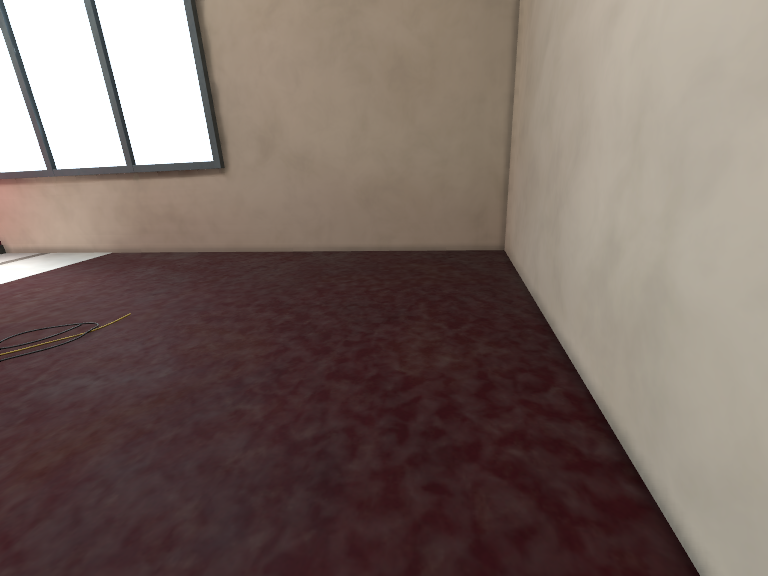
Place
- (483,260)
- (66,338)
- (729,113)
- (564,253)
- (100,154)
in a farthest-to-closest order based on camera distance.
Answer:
(100,154), (483,260), (66,338), (564,253), (729,113)

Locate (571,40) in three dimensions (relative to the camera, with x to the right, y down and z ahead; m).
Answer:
(0.464, -0.612, 0.909)

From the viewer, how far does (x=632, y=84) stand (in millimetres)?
603

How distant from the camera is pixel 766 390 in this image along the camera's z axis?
34.4 cm

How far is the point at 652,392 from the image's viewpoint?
21.05 inches

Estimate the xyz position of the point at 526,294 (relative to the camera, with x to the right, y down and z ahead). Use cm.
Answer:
(51.2, 2.3, 132.0)

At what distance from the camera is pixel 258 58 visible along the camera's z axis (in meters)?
1.844

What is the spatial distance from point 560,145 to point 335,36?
1324mm

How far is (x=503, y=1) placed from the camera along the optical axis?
1605mm

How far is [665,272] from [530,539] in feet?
1.318

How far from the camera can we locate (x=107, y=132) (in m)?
2.092

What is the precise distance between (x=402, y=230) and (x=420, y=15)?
987 millimetres

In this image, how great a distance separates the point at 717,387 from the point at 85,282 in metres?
2.224

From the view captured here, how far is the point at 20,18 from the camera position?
6.437ft

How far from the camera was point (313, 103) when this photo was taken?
6.138 ft

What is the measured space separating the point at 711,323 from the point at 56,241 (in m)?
3.232

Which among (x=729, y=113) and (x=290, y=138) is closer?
(x=729, y=113)

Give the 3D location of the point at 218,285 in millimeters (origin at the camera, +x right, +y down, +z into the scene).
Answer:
(-717, -11, 1594)

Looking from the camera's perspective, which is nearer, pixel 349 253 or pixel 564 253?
pixel 564 253

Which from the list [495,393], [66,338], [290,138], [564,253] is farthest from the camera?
[290,138]

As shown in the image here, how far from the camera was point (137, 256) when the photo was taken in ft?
7.300

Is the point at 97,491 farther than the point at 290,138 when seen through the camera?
No

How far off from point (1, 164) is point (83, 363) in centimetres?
224.3
